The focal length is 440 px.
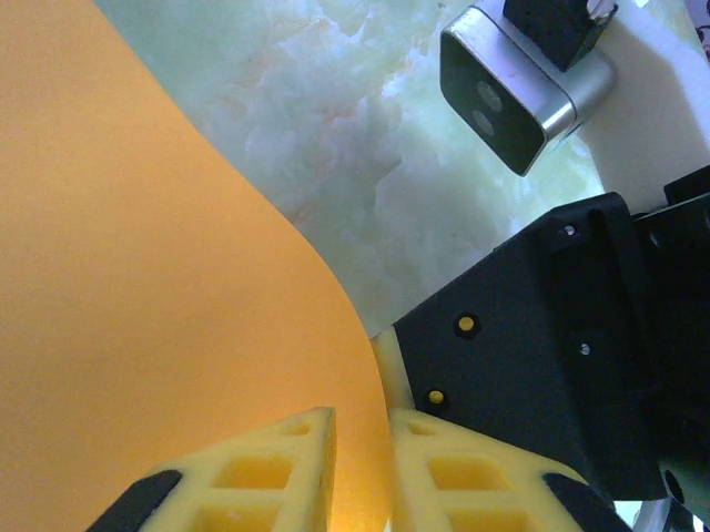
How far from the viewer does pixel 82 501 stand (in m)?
0.099

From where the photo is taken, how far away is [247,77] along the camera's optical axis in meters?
0.144

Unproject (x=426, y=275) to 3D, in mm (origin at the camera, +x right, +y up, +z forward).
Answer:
(28, -4, 173)

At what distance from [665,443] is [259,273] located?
0.101 meters

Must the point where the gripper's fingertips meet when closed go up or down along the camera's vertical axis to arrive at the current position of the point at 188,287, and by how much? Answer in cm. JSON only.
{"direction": "up", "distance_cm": 2.4}

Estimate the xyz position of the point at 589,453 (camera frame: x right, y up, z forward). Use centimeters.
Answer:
(4.7, -3.8, 8.7)

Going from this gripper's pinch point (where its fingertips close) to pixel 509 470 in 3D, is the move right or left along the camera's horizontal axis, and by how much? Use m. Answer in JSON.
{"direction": "right", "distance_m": 0.022}

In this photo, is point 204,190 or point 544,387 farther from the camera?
point 204,190

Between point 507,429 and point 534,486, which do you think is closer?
point 534,486

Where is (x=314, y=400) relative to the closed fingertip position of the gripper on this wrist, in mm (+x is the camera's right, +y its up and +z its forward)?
(-12, -6, 19)

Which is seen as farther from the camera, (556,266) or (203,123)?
(203,123)

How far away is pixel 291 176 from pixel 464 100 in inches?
2.39

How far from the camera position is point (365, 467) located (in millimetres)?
98

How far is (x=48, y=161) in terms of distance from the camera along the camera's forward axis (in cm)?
10.6

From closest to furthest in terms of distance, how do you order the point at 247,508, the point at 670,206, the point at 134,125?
the point at 247,508 < the point at 670,206 < the point at 134,125

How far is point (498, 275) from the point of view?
0.091 meters

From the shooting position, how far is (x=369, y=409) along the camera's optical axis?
0.099 metres

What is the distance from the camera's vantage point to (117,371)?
0.106 m

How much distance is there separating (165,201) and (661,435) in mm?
127

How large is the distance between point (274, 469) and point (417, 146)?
0.143 meters

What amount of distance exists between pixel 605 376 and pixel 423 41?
0.163 meters

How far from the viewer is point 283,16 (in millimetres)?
156

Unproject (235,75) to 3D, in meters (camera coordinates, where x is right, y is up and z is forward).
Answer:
(-0.039, 0.062, 0.142)

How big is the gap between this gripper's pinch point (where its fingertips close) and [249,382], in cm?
3.5

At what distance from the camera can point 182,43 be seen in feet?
0.440

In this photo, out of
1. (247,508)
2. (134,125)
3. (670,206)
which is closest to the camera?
(247,508)

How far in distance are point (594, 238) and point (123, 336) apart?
0.112 m
